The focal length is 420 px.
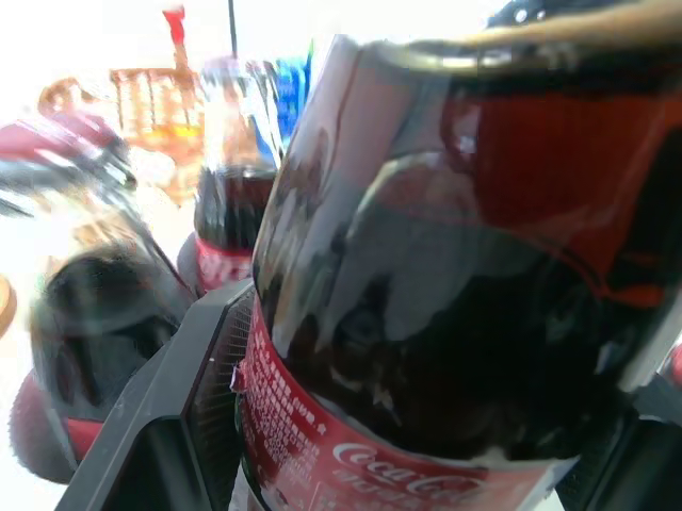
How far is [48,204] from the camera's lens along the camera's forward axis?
0.096 meters

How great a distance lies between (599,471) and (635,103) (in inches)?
2.10

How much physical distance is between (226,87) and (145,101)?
335 mm

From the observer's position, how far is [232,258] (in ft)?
0.625

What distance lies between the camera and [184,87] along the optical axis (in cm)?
44.6

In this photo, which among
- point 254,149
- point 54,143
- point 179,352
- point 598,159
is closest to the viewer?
point 598,159

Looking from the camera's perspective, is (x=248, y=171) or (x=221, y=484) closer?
(x=221, y=484)

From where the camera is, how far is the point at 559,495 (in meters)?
0.068

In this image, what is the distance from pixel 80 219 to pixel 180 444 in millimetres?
70

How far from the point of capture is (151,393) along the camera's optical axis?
6.1 cm

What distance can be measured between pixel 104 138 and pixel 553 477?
0.379 ft

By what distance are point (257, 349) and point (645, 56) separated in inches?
2.35

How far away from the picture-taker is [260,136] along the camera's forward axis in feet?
0.586

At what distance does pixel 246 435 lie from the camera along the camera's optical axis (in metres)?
0.067

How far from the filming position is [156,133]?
0.454m

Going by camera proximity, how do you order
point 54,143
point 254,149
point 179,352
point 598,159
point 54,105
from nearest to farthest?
point 598,159 → point 179,352 → point 54,143 → point 254,149 → point 54,105

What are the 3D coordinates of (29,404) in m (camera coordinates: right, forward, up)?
(-0.097, 0.130, -0.046)

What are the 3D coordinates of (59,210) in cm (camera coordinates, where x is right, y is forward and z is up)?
(-6.6, 9.8, 1.1)

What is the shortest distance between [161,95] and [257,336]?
46.1 cm

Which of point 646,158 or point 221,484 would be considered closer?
point 646,158

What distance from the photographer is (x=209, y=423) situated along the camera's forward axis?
6.4 cm

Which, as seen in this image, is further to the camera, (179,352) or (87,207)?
(87,207)

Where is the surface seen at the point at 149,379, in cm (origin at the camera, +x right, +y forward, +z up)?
(-3.0, 6.5, -1.9)
